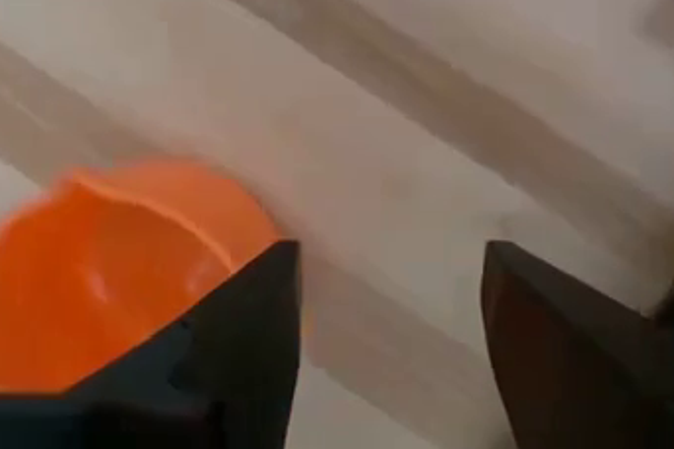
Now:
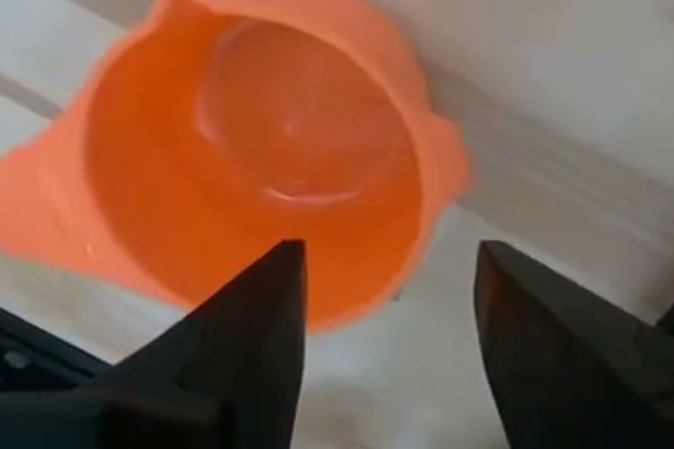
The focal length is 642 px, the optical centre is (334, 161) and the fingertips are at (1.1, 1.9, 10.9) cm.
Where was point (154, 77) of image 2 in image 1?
[50, 234]
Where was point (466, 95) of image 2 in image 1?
[321, 267]
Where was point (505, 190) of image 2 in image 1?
[354, 355]
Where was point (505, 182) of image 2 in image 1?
[354, 347]
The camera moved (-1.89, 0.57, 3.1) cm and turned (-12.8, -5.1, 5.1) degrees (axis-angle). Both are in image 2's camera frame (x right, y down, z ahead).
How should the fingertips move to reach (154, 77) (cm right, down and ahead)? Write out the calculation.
Match in image 1: (50, 234)
Lens distortion: small
With the camera's turn undone = (50, 234) rotated by (12.8, 5.1, -5.1) degrees = (118, 112)
Shift in x = 118 - 154 = -36 px
Pixels from centre = 118 - 334 = -216 px
Depth = (focal length × move right - pixels from centre × move ahead) / shift = (642 × (-1.89) - (-216) × 3.1) / (-36) = (-1213.38 - (-669.6)) / (-36) = -543.78 / (-36) = 15.1 cm
Right of the camera = (x - centre x) × depth / focal length = (154 - 334) × 15.1 / 642 = -4.2 cm
Down from the camera = (y - centre y) × depth / focal length = (77 - 161) × 15.1 / 642 = -2.0 cm
Offset = (right, down, depth) - fingertips = (-4.2, -2.0, 15.1) - (1.1, 1.9, 10.9) = (-5.3, -3.9, 4.2) cm
Would closing now pinch that exact spot? no
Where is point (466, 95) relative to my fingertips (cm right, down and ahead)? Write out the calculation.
Match in image 1: (321, 267)
Lens distortion: small
With the camera's turn undone = (321, 267) rotated by (12.8, 5.1, -5.1) degrees = (381, 121)
Shift in x = 381 - 466 = -85 px
Pixels from centre = 381 - 334 = 47 px
Depth = (focal length × move right - pixels from centre × move ahead) / shift = (642 × (-1.89) - 47 × 3.1) / (-85) = (-1213.38 - 145.7) / (-85) = -1359.08 / (-85) = 16.0 cm
Right of the camera = (x - centre x) × depth / focal length = (466 - 334) × 16.0 / 642 = 3.3 cm
Down from the camera = (y - centre y) × depth / focal length = (95 - 161) × 16.0 / 642 = -1.6 cm
Offset = (right, down, depth) - fingertips = (3.3, -1.6, 16.0) - (1.1, 1.9, 10.9) = (2.2, -3.5, 5.1) cm
Would closing now pinch that exact spot? no
